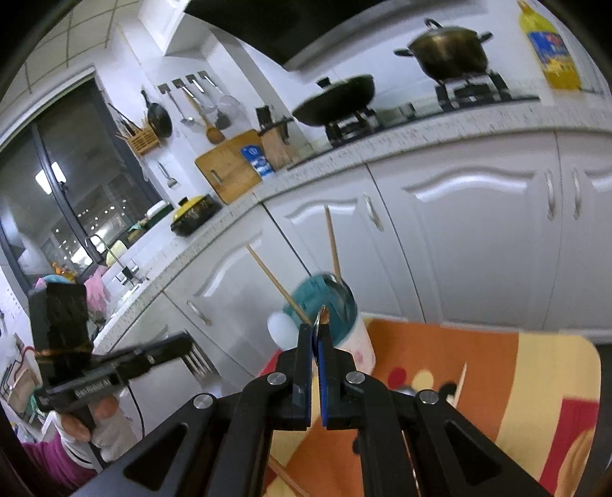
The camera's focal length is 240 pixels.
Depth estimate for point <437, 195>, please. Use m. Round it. 0.44
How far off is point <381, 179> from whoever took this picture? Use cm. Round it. 50
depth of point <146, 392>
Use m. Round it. 0.54
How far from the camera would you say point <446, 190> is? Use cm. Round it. 42
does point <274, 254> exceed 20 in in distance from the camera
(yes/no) yes
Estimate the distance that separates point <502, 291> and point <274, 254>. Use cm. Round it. 77
